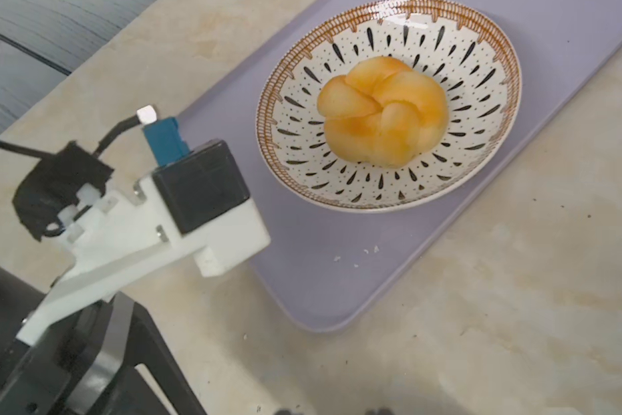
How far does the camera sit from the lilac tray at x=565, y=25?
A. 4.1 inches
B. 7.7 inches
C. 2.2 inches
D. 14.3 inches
D
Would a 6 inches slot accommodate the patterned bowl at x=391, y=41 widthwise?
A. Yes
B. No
B
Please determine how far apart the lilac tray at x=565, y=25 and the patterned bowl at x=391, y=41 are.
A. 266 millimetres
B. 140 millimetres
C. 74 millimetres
B
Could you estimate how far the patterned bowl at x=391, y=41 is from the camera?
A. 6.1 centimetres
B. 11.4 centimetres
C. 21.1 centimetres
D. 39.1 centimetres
D
